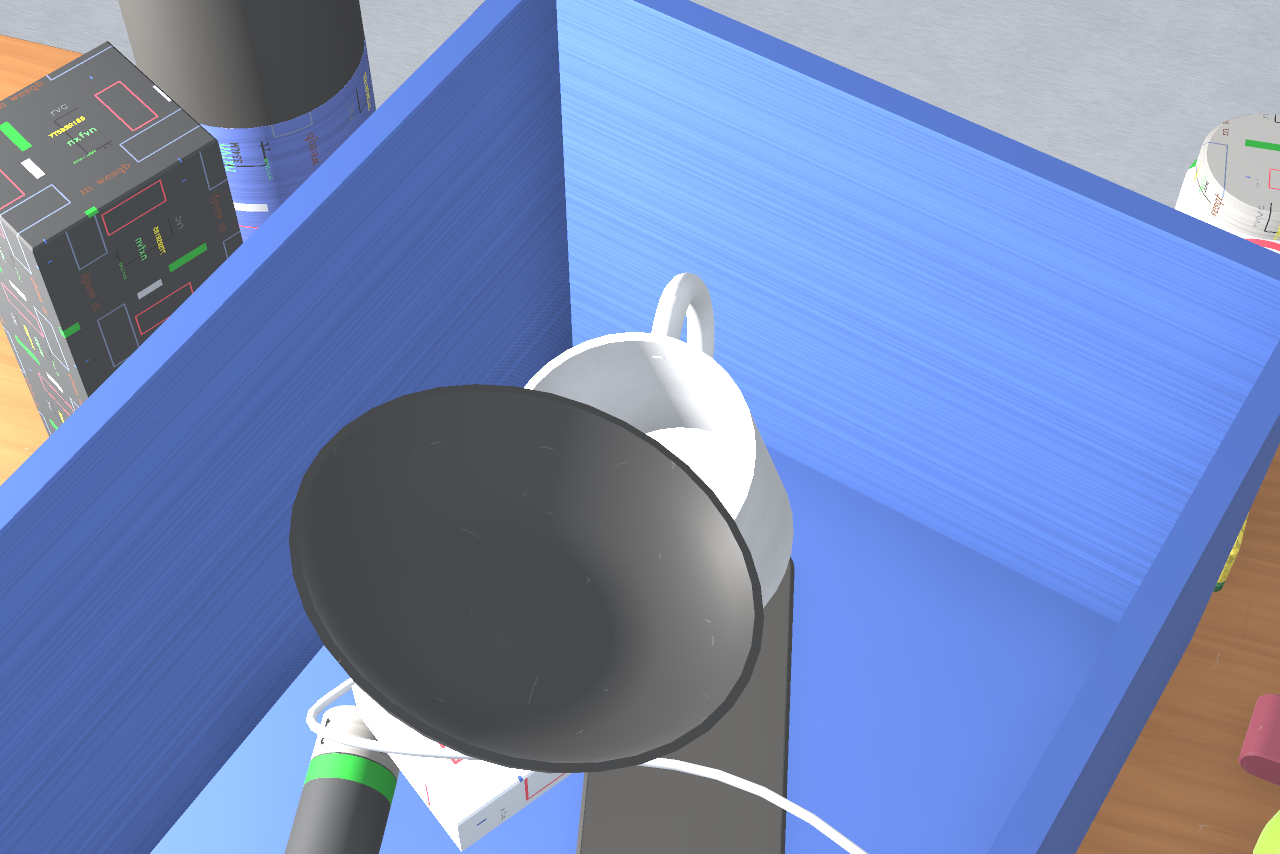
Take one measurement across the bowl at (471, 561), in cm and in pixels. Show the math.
Physical size: about 14.3 cm
Endpoints: (294, 502), (757, 656)
Size in the image = sqrt((757 - 294)^2 + (656 - 502)^2) = 488 px
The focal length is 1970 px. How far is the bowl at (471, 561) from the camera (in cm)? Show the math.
Depth = focal length * physical size / size in the image = 1970 * 14.3 / 488 = 57.7 cm
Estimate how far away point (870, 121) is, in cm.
66.1
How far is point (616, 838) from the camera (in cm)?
72.5
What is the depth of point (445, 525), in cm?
61.9
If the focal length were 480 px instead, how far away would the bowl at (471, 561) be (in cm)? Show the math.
Depth = focal length * physical size / size in the image = 480 * 14.3 / 488 = 14.1 cm
